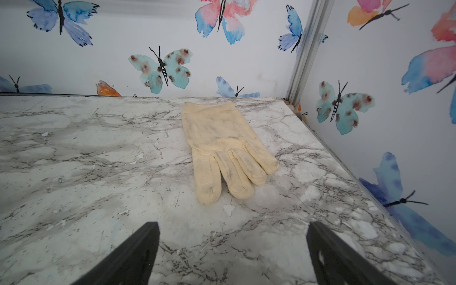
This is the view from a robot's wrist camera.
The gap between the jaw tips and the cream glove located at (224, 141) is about 19.1 centimeters.
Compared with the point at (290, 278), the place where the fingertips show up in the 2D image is higher.
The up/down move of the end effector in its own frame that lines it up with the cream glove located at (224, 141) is 3.8 centimeters down.
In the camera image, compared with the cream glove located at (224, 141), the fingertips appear lower.
